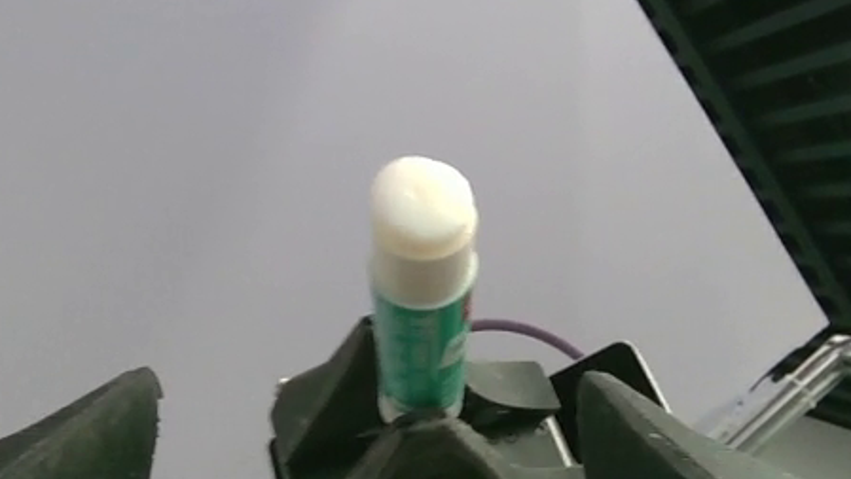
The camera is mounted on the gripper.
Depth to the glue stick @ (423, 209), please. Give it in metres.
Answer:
0.118m
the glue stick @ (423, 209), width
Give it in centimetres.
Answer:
1.8cm
